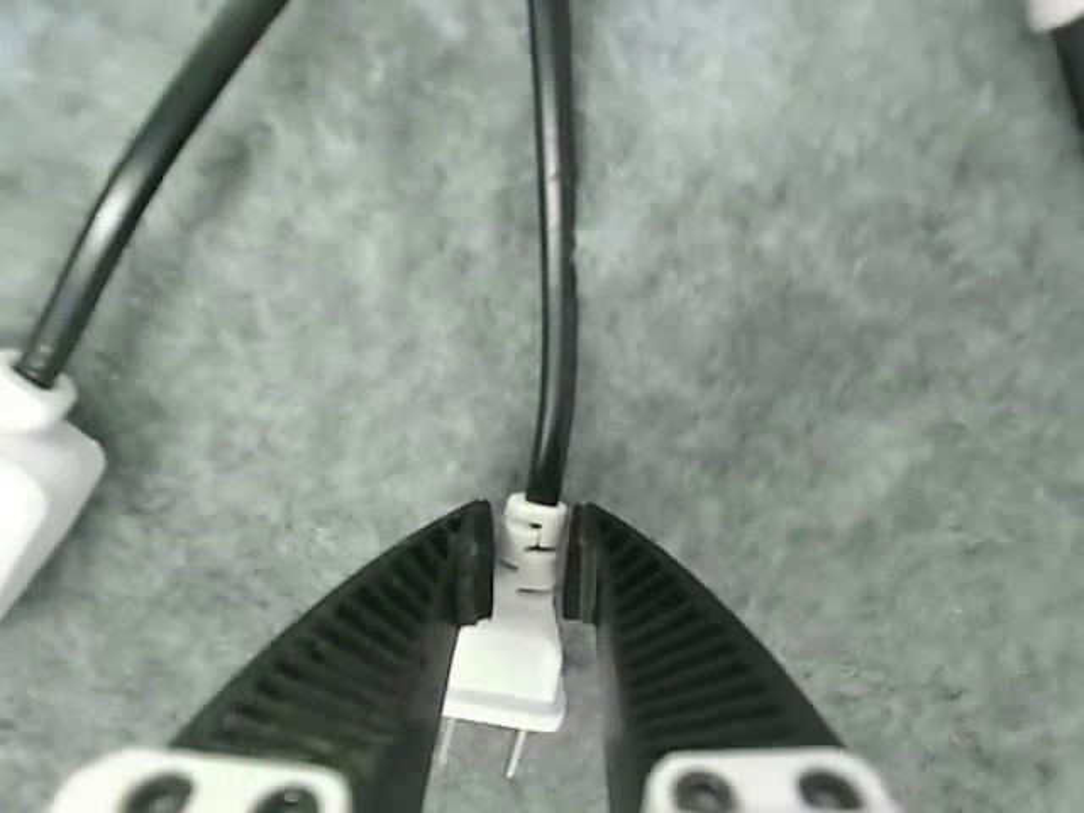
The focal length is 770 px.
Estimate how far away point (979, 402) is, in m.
0.138
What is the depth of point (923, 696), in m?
0.156
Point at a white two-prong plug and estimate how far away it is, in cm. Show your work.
Pixel: (505, 685)
Opposite edges: (500, 725), (545, 506)
Apparent span = sqrt((545 - 500)^2 + (725 - 506)^2) = 224 px
Physical span ≈ 4.0 cm
Distance from the camera = focal length * physical span / apparent span = 770 * 4.0 / 224 = 13.8 cm
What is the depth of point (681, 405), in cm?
13.6
